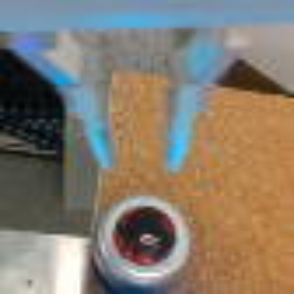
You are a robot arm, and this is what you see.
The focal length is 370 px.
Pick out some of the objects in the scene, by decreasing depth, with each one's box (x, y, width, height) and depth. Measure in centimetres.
- black keyboard: [0, 49, 63, 105], 180.5 cm
- silver cylindrical container: [94, 196, 95, 94], 24.3 cm

